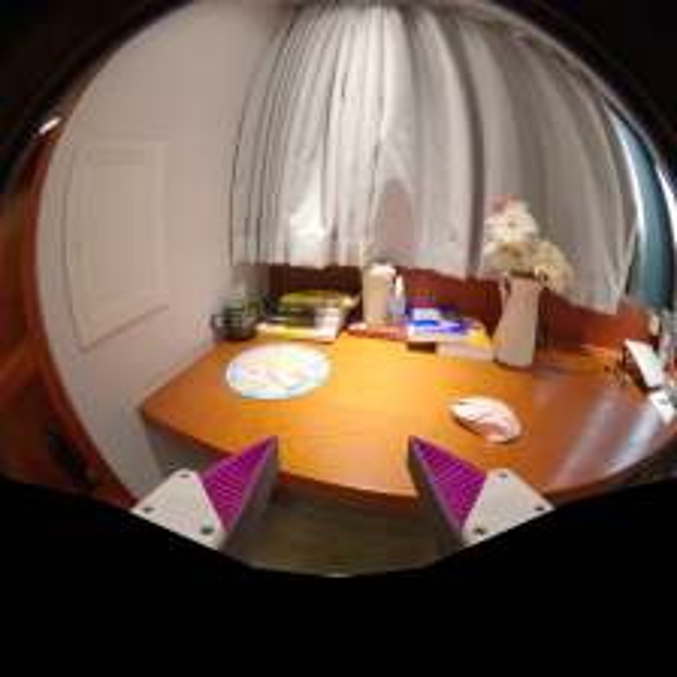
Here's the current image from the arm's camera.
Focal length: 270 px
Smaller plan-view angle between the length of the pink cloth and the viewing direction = 42 degrees
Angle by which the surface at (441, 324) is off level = 5 degrees
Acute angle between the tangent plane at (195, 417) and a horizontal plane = 0 degrees
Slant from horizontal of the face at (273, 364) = 0 degrees
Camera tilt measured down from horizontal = 25 degrees
